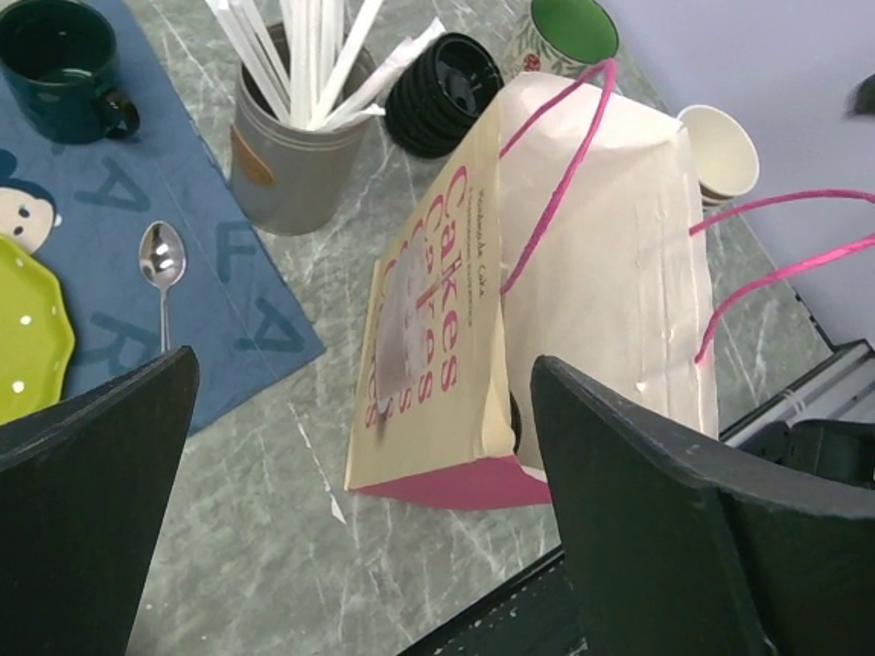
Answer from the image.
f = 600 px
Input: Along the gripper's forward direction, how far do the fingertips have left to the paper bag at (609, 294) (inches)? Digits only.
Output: 6.5
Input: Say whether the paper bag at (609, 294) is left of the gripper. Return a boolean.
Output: False
